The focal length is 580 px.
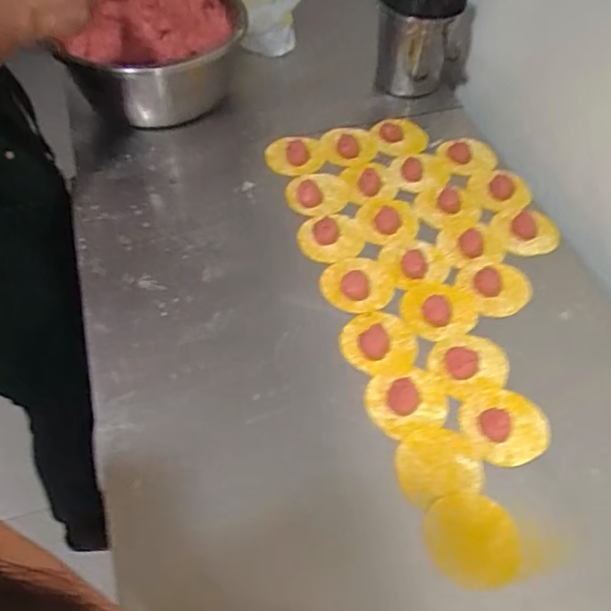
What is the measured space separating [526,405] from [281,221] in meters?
0.383

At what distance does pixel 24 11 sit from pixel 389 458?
0.639 metres

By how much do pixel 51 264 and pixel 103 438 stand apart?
0.306 m

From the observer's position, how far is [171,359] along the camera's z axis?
0.631 meters

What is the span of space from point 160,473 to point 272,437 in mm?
113

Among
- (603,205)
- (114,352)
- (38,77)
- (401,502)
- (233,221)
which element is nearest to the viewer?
(401,502)

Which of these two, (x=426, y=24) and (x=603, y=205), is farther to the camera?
(x=603, y=205)

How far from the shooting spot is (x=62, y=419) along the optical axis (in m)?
1.014

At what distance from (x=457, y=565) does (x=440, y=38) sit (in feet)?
2.296

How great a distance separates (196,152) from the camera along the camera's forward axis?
2.770 feet

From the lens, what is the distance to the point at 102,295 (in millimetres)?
688

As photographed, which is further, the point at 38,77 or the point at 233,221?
the point at 38,77

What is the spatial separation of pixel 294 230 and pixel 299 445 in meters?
0.313

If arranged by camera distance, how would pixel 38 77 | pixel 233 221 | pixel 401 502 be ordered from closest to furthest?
pixel 401 502 → pixel 233 221 → pixel 38 77

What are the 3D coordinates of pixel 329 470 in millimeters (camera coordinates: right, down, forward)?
(23, 158, 555)

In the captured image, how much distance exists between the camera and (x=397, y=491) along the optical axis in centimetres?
54.5

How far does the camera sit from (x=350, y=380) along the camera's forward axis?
24.47 inches

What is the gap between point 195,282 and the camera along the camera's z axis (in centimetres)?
69.6

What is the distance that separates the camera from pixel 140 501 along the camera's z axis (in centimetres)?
54.2

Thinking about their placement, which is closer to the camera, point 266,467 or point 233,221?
point 266,467

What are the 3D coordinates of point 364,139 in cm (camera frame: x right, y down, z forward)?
(8.6, -24.0, 84.1)

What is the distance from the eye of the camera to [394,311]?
2.218 feet

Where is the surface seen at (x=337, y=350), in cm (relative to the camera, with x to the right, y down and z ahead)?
(3.5, 5.0, 64.2)
